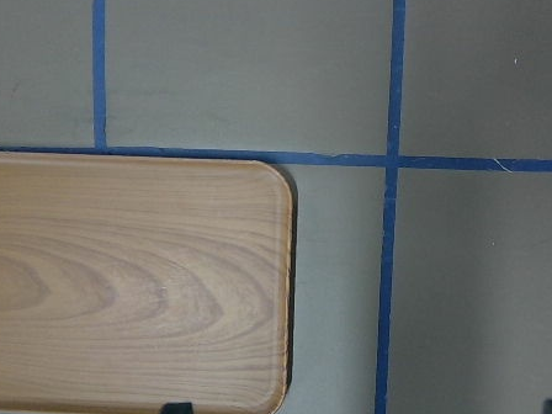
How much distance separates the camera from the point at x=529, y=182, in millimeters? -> 459 millimetres
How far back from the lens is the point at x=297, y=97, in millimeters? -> 470 millimetres
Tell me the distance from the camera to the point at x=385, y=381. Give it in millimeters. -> 488 millimetres
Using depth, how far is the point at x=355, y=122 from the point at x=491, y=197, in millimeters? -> 129 millimetres
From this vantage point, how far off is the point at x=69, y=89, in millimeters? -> 488 millimetres
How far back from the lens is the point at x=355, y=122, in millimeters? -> 467 millimetres
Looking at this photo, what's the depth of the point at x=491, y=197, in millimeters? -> 463 millimetres
